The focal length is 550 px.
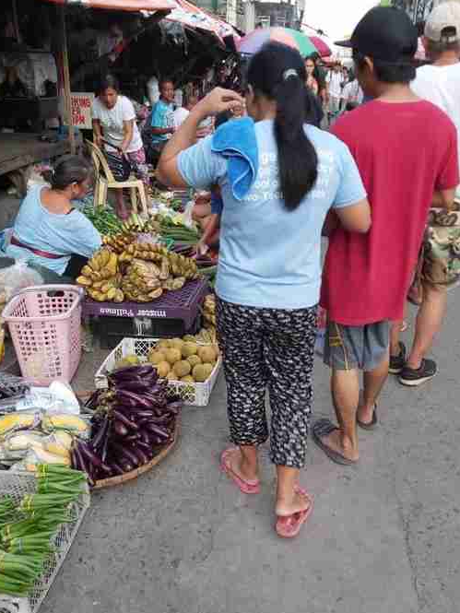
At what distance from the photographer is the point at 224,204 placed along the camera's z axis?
204 centimetres

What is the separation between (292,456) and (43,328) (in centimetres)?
181

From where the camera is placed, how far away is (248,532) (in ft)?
8.21

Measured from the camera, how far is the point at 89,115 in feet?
24.3

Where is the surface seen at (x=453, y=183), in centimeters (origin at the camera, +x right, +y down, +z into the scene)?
(101, -56, 250)

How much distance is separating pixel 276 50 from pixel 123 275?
248 centimetres

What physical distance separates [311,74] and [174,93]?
18.1ft

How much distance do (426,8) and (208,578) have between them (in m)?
41.7

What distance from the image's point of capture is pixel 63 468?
95.3 inches

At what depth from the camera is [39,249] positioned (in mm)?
4183

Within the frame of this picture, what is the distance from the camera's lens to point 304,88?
6.13ft

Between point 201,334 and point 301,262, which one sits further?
point 201,334

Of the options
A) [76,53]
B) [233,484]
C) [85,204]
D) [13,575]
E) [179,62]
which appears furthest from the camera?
[179,62]

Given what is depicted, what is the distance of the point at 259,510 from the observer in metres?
2.64

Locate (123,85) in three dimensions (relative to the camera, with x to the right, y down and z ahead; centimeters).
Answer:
(-232, -485, 1222)

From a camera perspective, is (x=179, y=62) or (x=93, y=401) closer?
(x=93, y=401)

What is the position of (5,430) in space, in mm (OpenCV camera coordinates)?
(-1141, 628, 2804)

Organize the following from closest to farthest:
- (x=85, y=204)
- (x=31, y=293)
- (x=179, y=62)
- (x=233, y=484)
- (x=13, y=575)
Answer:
(x=13, y=575) → (x=233, y=484) → (x=31, y=293) → (x=85, y=204) → (x=179, y=62)

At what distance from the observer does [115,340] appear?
4066 mm

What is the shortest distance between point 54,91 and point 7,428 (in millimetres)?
6817

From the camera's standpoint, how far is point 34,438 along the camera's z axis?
272cm

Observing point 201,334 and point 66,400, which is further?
point 201,334

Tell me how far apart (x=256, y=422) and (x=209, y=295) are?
207 centimetres
